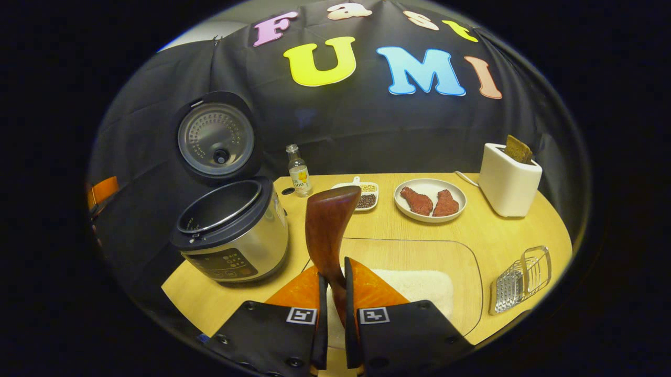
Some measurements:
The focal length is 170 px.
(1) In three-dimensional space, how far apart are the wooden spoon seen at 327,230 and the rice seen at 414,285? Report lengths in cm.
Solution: about 23.4 cm
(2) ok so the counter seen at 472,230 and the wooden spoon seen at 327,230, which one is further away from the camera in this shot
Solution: the counter
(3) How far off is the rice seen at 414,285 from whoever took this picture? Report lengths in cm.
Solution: about 21.1 cm
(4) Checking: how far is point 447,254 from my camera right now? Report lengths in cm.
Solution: about 26.3 cm
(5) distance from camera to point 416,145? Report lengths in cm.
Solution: about 65.9 cm
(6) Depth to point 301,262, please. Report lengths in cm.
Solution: about 33.1 cm
